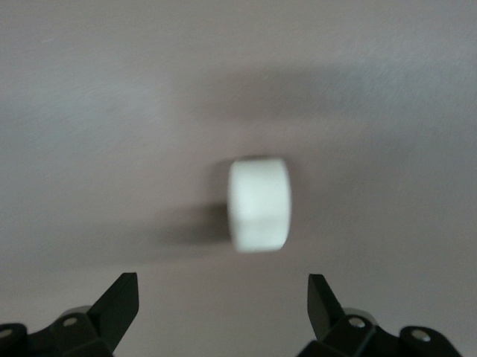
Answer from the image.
gripper opening for the small cream-white rounded bun ... 3.8 cm
est. length of the small cream-white rounded bun ... 5.9 cm
the small cream-white rounded bun distance from lens ... 17.1 cm
